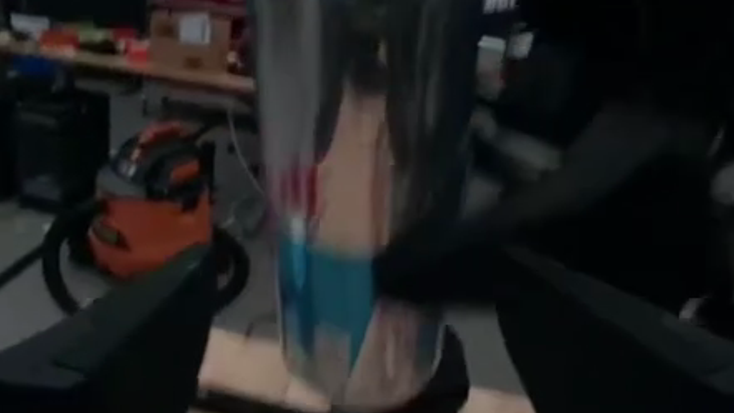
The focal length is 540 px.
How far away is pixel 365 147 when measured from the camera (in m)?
0.118

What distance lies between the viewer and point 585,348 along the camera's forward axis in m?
0.081

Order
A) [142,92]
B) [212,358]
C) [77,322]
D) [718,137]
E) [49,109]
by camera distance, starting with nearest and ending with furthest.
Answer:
[77,322] → [718,137] → [212,358] → [49,109] → [142,92]

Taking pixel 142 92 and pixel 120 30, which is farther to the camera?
pixel 142 92

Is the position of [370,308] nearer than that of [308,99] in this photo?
No

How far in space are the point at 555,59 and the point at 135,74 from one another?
2622 mm

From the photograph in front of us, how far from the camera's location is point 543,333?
0.302ft

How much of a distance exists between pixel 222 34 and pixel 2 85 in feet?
3.971

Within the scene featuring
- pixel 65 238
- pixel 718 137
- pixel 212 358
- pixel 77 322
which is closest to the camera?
pixel 77 322

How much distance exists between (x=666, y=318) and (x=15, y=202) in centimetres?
311.9

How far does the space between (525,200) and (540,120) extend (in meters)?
0.062

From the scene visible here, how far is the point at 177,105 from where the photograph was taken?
11.238ft

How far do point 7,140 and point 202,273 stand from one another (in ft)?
9.519

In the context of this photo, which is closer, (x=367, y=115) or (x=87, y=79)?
(x=367, y=115)

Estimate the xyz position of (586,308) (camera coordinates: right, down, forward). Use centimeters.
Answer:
(3.1, 1.4, 8.1)

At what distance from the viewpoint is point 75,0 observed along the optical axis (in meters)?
3.684

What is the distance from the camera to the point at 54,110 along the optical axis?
7.898 feet

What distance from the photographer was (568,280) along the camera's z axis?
0.090 metres

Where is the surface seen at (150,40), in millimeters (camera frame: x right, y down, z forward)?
(-1018, -778, 2404)

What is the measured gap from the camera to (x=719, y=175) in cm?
13.6

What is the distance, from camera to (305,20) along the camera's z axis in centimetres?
10.4

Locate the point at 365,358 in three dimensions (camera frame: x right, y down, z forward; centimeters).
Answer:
(-0.1, 4.1, 14.9)

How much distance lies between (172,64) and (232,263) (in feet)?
3.242
